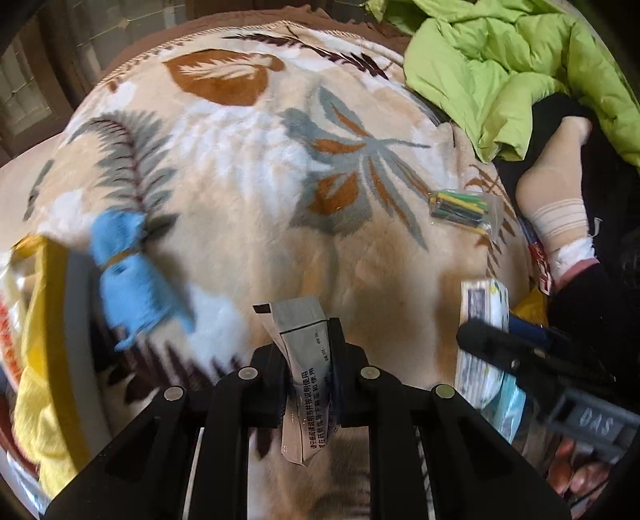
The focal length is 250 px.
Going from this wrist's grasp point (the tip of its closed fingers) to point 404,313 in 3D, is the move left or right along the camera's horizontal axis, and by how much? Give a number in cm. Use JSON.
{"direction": "right", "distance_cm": 6.4}

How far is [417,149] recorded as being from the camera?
19.6cm

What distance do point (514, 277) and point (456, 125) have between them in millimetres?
176

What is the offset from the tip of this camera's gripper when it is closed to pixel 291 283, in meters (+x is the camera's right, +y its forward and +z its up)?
(-0.009, 0.010, 0.023)

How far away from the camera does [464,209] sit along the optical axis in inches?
6.07

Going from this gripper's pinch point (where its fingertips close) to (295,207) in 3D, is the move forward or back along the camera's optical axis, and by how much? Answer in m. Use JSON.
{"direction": "forward", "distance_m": 0.023}

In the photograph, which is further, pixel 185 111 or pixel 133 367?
pixel 185 111

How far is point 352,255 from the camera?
0.156 m

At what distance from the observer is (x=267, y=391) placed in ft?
0.237

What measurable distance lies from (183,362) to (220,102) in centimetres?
20.1

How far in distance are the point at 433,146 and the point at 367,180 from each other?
3.59 inches

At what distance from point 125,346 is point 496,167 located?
383 mm

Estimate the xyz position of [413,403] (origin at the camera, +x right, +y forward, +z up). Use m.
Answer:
(0.035, 0.067, -0.047)

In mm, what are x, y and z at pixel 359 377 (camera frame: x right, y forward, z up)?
(17, 76, -39)

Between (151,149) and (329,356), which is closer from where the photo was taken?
(329,356)

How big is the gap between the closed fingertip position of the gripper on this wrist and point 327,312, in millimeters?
17

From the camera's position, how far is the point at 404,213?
0.568 ft

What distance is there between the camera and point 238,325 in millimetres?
131

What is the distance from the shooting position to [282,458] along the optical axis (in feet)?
0.350

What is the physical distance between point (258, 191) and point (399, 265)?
0.105 m

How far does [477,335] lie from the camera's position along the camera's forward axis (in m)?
0.098

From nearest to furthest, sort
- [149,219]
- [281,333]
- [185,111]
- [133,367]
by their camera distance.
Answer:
[281,333] < [133,367] < [149,219] < [185,111]

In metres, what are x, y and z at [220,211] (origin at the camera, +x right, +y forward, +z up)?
(-0.054, 0.145, 0.032)

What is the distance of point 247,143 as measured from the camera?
0.532ft

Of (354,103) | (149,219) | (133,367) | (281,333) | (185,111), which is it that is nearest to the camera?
(281,333)

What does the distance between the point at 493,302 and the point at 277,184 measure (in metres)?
0.147

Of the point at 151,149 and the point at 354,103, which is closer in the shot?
the point at 151,149
